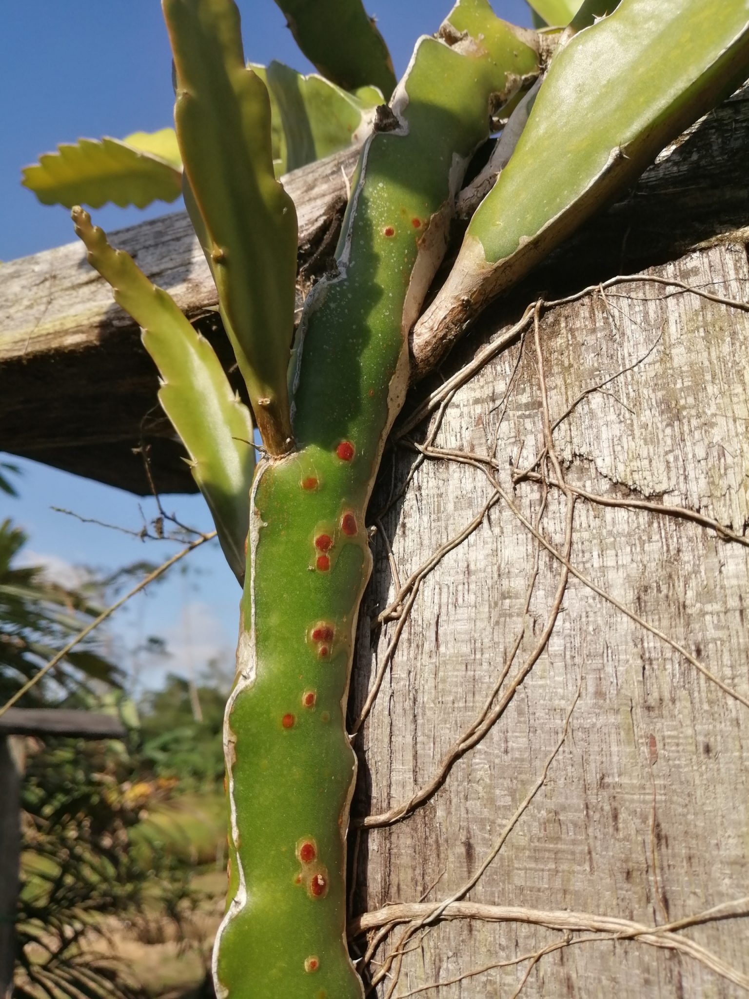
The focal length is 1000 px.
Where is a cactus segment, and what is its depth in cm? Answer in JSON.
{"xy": [186, 390], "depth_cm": 42.1}
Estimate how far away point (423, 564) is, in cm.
38.3
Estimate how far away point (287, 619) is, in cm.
35.7
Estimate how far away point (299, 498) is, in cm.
36.6
